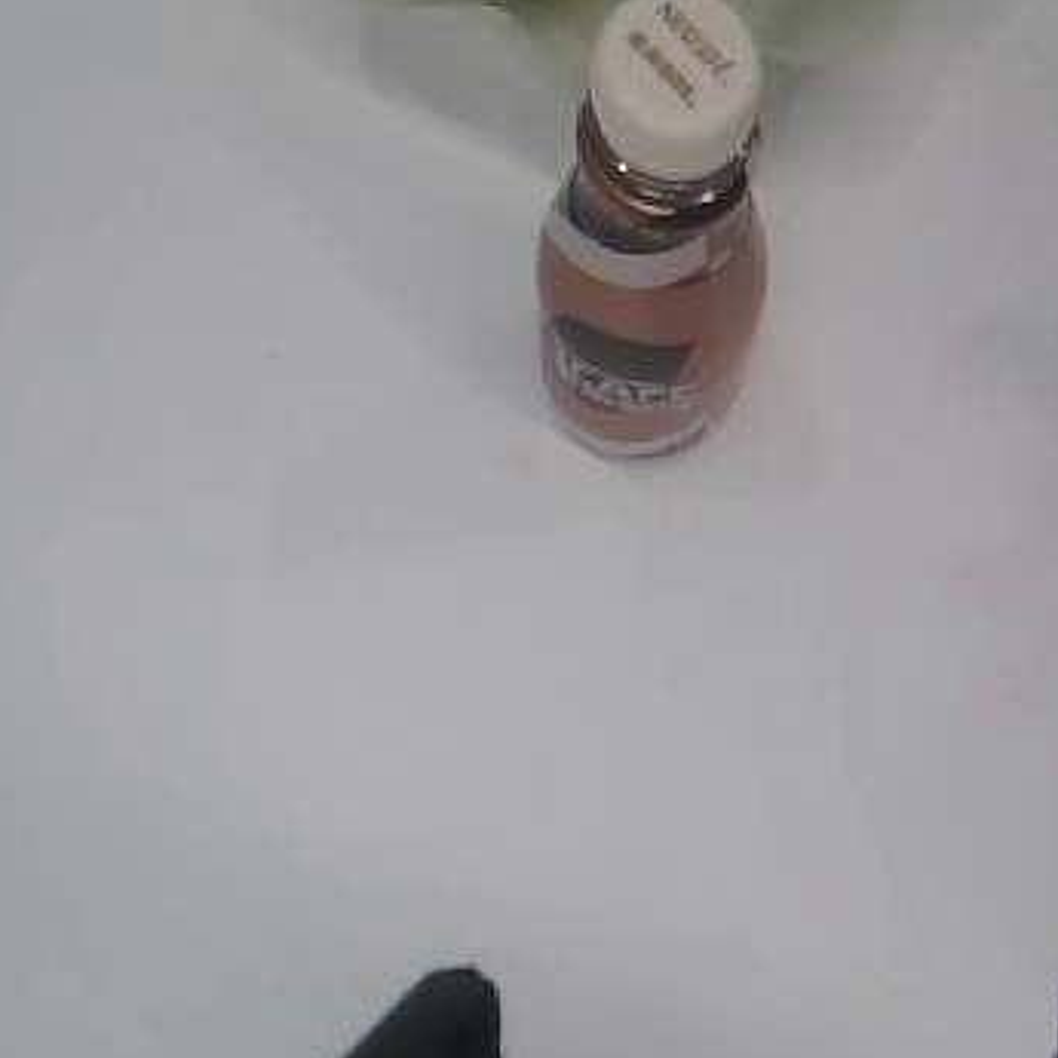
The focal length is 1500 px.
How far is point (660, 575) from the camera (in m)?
0.437
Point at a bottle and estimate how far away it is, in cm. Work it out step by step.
Position in the image: (651, 249)
Opposite edges: (547, 223), (759, 223)
Size in pixels = 759 - 547 = 212 px
True size ~ 4.8 cm
Distance from the camera = focal length * true size / size in pixels = 1500 * 4.8 / 212 = 34.0 cm
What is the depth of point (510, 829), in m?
0.421
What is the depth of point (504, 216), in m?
0.448
